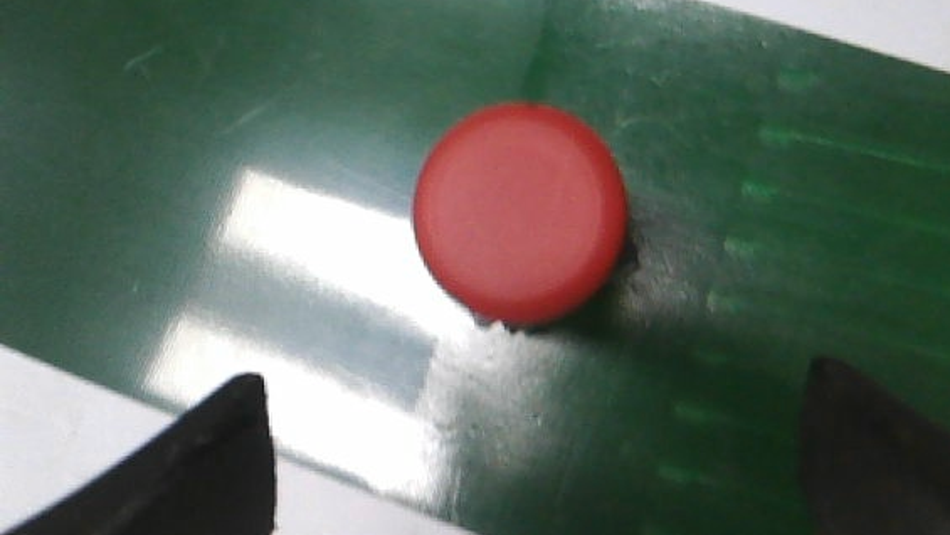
Query: How far do the fingertips need to slide left or right to match up with the red button? Answer in m.
Result: Left: 0.005 m
Query: Determine the axial distance between the fingertips and the red button.
A) 0.094 m
B) 0.059 m
C) 0.037 m
D) 0.149 m
Result: C
